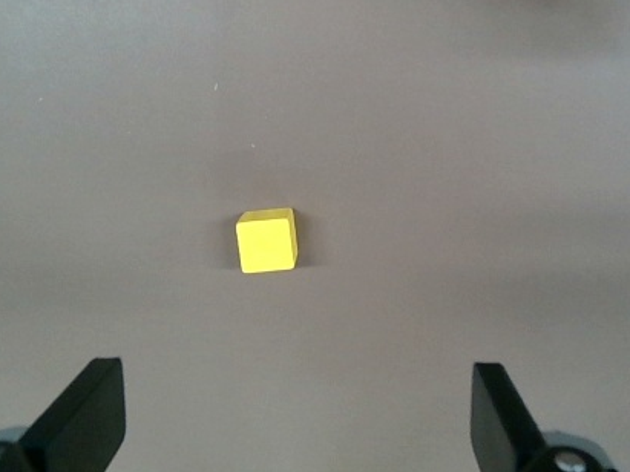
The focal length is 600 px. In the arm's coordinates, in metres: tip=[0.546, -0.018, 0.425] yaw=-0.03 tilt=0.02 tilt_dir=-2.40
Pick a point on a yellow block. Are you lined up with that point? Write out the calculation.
Yellow block: pixel (265, 232)
Where the gripper would land: (332, 167)
Error right in the picture ≈ -0.060 m
Error up in the picture ≈ -0.052 m
Picture right, in the arm's axes = (cos(yaw), sin(yaw)) = (cos(-0.03), sin(-0.03)) = (1.000, -0.030)
Picture up, in the arm's axes = (-sin(yaw), cos(yaw)) = (0.030, 1.000)
Move = error right * picture right + error up * picture up = -0.060 * (1.000, -0.030) + (-0.052) * (0.030, 1.000) = (-0.062, -0.050) m
New position = tip + move = (0.546, -0.018) + (-0.062, -0.050) = (0.484, -0.068) m
Distance to move = sqrt((-0.062)^2 + (-0.050)^2) = 0.080 m
Lined up (within 0.02 m)? 0.080 >= 0.02, so no
